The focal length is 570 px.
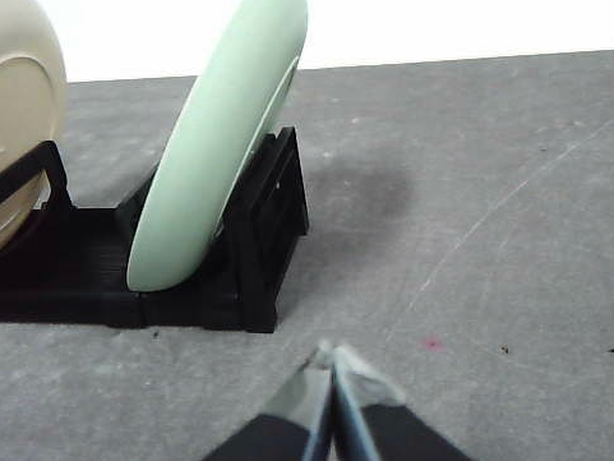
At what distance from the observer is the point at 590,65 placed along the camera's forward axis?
2.114ft

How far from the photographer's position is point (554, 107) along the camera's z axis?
55.3 centimetres

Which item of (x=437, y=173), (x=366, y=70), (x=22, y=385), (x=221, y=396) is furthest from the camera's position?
(x=366, y=70)

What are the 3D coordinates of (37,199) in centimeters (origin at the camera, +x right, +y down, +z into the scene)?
(-19.4, -2.2, 42.8)

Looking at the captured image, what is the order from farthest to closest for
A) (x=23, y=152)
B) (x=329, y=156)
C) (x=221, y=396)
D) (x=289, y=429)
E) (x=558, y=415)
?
1. (x=329, y=156)
2. (x=23, y=152)
3. (x=221, y=396)
4. (x=558, y=415)
5. (x=289, y=429)

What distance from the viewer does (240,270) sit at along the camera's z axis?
0.308 m

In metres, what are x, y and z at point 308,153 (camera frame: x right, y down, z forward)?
(0.001, -0.071, 0.533)

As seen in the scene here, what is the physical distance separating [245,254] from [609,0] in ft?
1.933

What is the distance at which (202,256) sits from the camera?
0.301 meters

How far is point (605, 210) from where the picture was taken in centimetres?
38.8

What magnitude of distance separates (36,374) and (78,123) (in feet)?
1.385

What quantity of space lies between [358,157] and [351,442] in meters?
0.430

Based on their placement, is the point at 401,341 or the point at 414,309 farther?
the point at 414,309

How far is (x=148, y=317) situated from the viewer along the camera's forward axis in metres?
0.344

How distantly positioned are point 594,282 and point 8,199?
36.9 cm

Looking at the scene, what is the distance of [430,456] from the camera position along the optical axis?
0.082 metres

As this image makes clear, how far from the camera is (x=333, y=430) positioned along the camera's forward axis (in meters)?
0.117

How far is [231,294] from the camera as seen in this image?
324mm

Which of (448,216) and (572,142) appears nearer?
(448,216)

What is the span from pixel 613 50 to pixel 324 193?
1.483ft

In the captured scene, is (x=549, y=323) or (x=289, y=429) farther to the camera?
(x=549, y=323)

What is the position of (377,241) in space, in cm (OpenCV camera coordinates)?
(4.8, 0.8, 39.3)

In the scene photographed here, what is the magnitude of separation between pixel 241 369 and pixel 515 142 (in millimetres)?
328
